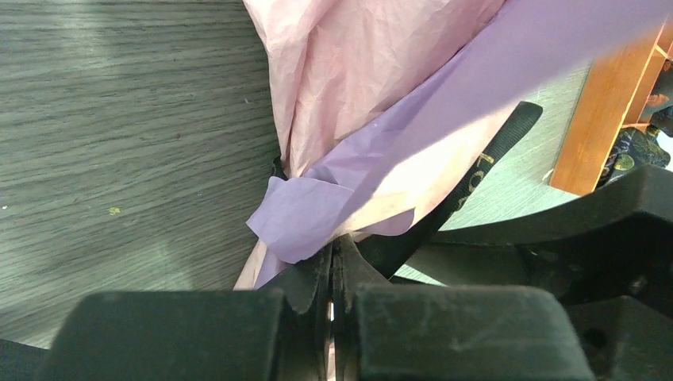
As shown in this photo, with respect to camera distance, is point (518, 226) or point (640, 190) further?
point (518, 226)

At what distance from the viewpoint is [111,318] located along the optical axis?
3.2 cm

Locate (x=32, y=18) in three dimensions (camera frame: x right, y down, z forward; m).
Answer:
(-0.082, -0.047, 0.092)

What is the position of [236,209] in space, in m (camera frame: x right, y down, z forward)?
(-0.045, 0.008, 0.155)

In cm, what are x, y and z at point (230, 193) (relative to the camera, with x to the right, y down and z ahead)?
(-4.6, 0.0, 14.9)

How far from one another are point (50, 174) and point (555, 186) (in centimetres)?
49.8

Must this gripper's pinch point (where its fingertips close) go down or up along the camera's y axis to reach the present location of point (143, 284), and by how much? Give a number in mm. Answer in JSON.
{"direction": "down", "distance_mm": 19}

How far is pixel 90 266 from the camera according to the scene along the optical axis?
0.12 metres

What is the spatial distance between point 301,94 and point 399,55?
0.04m

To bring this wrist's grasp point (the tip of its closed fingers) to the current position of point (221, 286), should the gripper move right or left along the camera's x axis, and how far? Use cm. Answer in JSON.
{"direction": "left", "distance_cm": 5.3}

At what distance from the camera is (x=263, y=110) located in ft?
0.48

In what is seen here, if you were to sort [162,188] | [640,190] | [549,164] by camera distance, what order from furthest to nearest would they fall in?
[549,164], [162,188], [640,190]

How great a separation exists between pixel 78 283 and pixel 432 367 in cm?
13.8

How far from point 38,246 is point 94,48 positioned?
6.6 centimetres

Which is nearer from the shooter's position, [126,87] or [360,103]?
[126,87]

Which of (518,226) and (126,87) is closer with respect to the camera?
(126,87)

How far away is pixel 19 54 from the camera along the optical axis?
92 mm

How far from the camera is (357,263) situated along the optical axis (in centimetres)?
9.9

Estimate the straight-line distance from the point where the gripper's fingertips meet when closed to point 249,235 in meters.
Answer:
0.04

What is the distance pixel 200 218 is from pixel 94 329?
0.12m

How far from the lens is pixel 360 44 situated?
0.411 ft

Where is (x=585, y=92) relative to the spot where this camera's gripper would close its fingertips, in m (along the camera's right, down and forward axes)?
(0.295, -0.136, 0.249)

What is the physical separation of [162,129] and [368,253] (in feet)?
0.30

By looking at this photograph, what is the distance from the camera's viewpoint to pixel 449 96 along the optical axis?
115 millimetres

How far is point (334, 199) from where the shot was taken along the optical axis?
11.2 cm

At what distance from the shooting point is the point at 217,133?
5.36 inches

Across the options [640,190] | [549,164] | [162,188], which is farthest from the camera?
[549,164]
